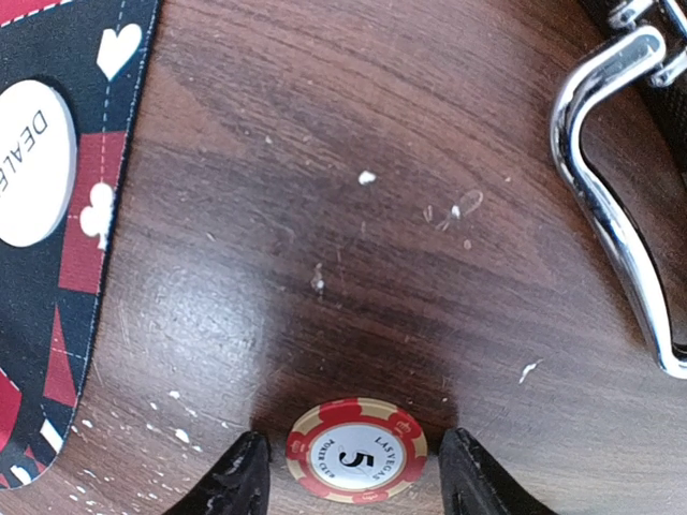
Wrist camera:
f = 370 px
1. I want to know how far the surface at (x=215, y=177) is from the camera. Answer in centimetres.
7.8 cm.
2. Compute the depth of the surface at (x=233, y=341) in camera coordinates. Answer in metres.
0.086 m.
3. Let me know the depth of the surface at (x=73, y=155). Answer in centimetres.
7.3 cm.
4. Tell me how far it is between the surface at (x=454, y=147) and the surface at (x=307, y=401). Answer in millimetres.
72 mm.
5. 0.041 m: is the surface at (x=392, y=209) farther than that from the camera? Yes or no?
Yes.
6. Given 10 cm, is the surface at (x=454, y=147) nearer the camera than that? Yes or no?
Yes.
